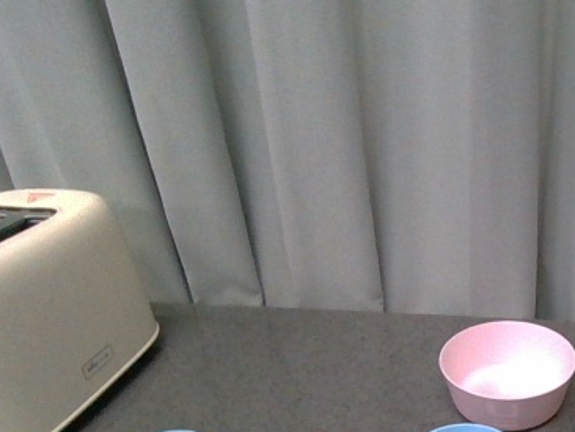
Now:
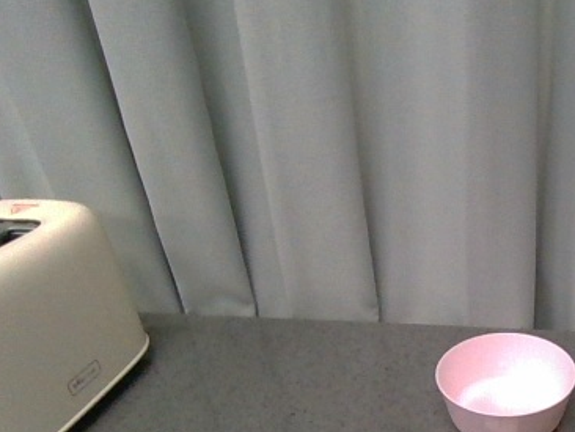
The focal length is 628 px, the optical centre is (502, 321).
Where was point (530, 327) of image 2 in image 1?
[531, 316]
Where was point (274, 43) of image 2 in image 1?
[283, 37]
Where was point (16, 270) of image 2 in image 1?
[34, 256]
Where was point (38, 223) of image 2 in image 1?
[54, 212]
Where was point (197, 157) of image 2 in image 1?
[207, 149]
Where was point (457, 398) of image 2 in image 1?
[461, 382]
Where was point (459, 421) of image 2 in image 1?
[462, 405]
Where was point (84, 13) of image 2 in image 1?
[99, 8]
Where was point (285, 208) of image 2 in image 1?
[292, 199]
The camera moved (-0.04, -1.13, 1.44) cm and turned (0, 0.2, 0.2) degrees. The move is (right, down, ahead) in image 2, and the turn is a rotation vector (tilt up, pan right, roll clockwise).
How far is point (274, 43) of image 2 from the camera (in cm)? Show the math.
In image 1: (283, 37)
Lens distortion: small
Corrected for the turn = (283, 37) rotated by (0, -0.2, -0.2) degrees = (280, 37)
Parallax in x = 280 - 274 = 6 px, too small to triangulate
Estimated depth ≈ 53.1 cm
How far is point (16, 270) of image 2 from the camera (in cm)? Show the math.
In image 1: (34, 256)
Lens distortion: too large to triangulate
Estimated depth ≈ 47.4 cm
